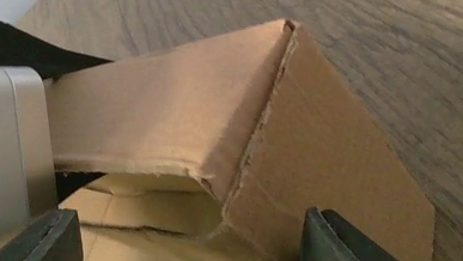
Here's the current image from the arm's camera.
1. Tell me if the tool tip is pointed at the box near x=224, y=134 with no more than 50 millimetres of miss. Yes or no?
yes
